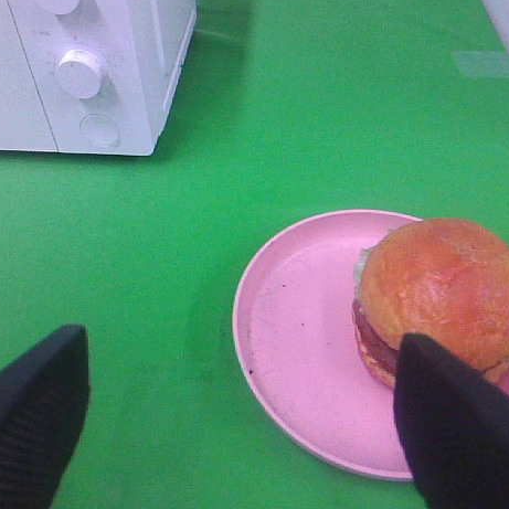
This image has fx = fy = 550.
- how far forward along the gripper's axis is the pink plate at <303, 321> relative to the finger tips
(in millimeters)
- 248 mm.
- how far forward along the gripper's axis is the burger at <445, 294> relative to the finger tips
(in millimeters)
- 153 mm.
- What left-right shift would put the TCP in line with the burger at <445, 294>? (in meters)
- 0.106 m right.
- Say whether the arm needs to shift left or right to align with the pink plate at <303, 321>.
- Right.
